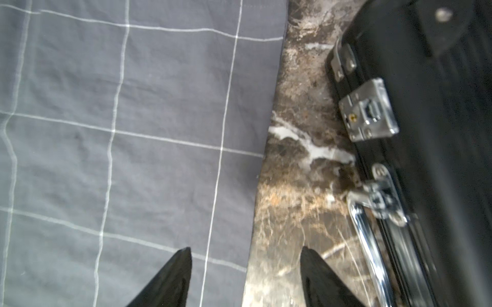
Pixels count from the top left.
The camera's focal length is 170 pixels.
How far must I push the gripper forward so the fingertips line up with the black case @ (439, 132), in cm?
approximately 1 cm
Sighting down the gripper, is the black case @ (439, 132) within 4 cm of that line? (Y/N)
N
